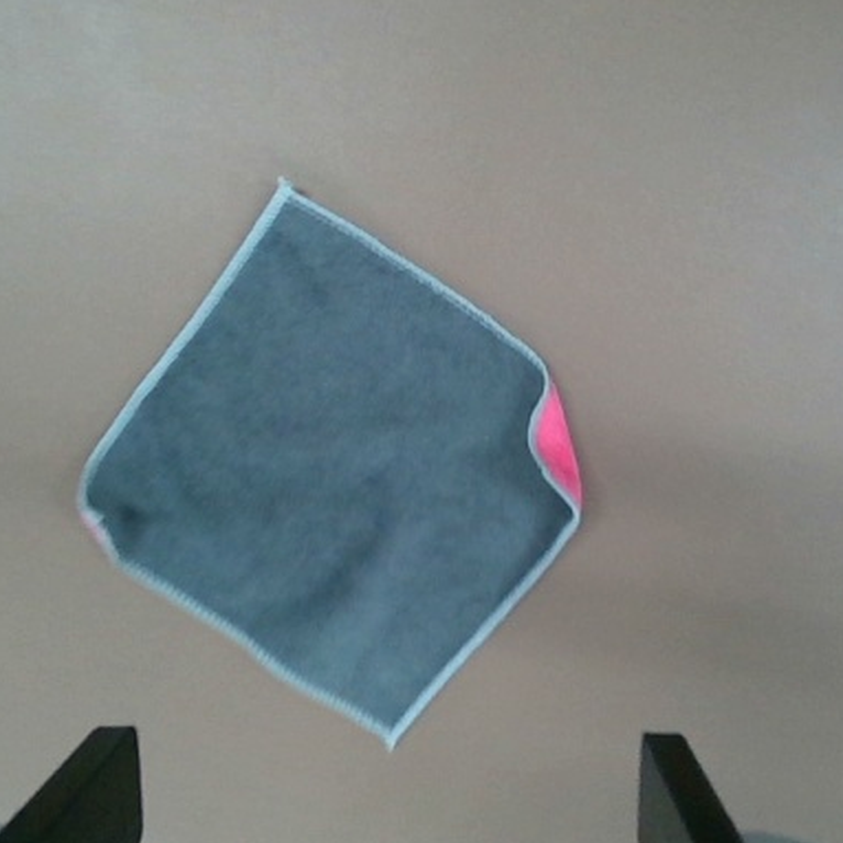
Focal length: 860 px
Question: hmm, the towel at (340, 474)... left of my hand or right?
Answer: left

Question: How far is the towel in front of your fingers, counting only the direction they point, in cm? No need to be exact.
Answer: 31 centimeters

